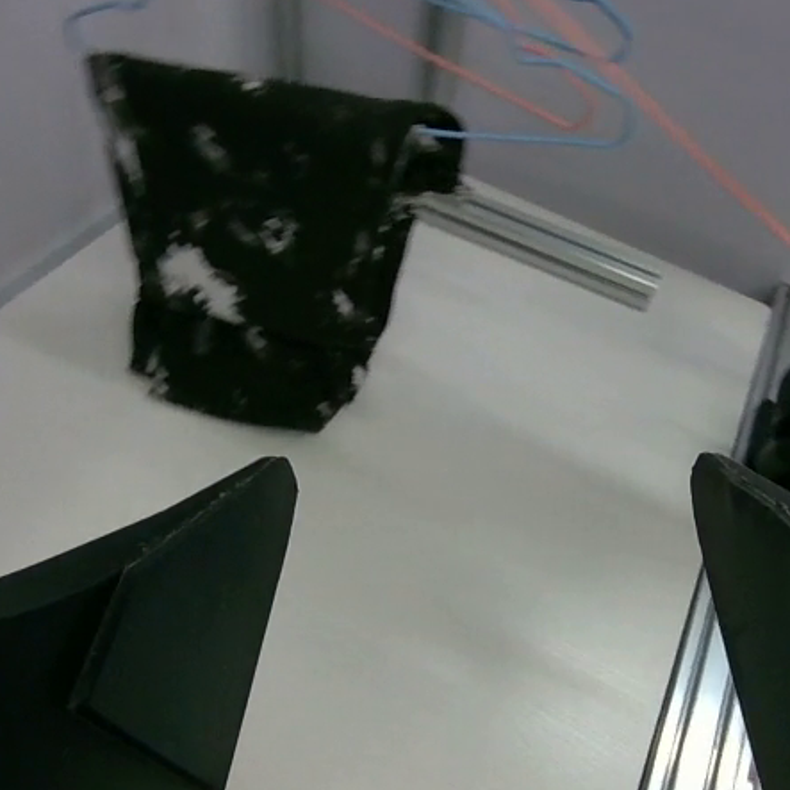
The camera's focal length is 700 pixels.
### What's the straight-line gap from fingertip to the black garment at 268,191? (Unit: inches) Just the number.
16.2

